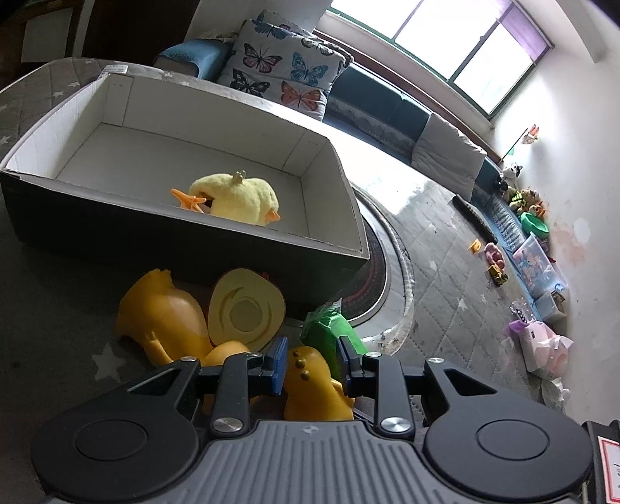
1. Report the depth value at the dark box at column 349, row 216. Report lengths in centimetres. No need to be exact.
23
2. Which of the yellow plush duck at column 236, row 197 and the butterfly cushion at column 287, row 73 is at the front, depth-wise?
yellow plush duck
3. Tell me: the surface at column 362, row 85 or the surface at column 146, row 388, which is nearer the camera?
surface at column 146, row 388
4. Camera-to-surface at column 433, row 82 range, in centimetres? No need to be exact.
204
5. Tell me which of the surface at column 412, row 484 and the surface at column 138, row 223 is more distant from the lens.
surface at column 138, row 223
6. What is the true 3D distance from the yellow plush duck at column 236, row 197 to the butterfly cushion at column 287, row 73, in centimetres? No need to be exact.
144
